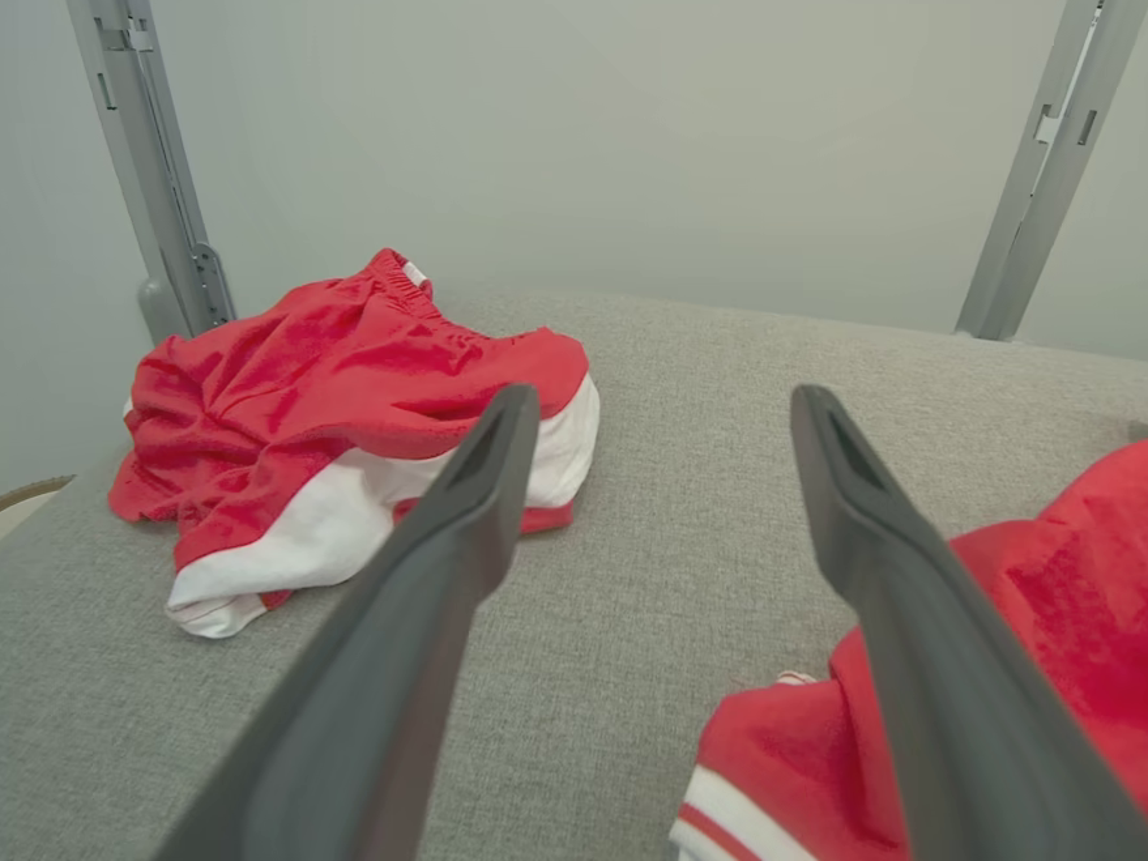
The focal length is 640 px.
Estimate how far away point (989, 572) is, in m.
0.181
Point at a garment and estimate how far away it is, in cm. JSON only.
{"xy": [349, 405], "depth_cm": 24.9}
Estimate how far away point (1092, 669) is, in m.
0.175
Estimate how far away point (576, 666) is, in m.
0.215
